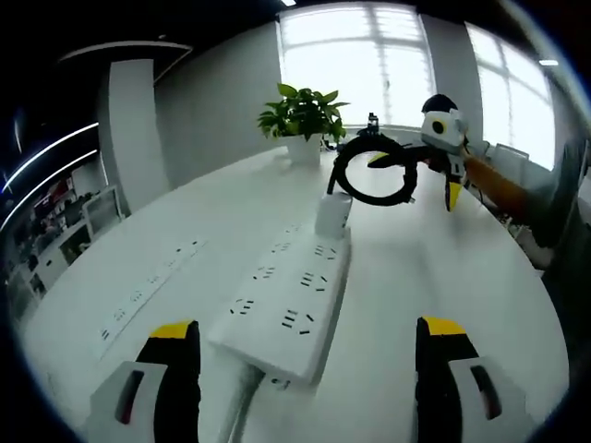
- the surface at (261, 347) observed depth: 0.119 m
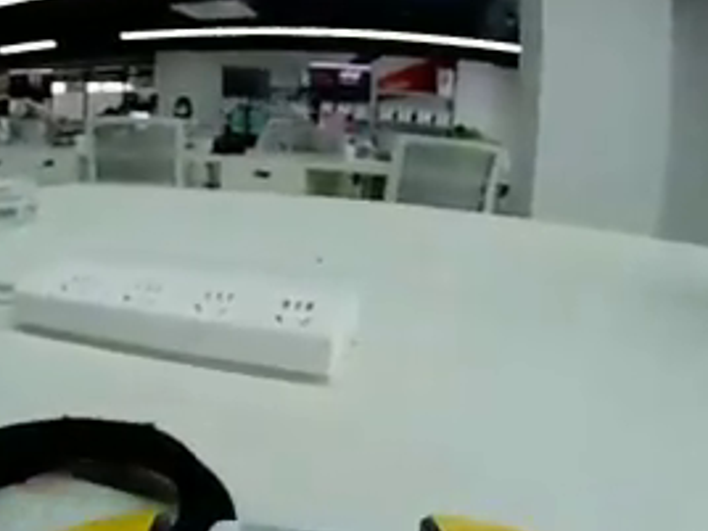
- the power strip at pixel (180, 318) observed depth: 0.287 m
